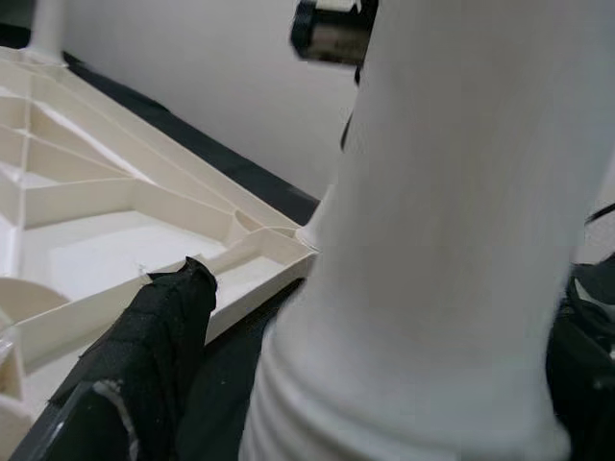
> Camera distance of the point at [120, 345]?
Close to 6.3 centimeters.
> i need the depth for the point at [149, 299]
Looks like 7.8 centimeters.
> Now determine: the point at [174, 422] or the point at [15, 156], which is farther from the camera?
the point at [15, 156]
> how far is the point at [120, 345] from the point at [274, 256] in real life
I get 32.4 centimeters.
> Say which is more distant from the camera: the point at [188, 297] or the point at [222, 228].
The point at [222, 228] lies farther out.
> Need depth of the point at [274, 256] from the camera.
Looks like 38.7 centimeters.
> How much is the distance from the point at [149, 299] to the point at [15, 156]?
Around 33.3 centimeters, point to point.
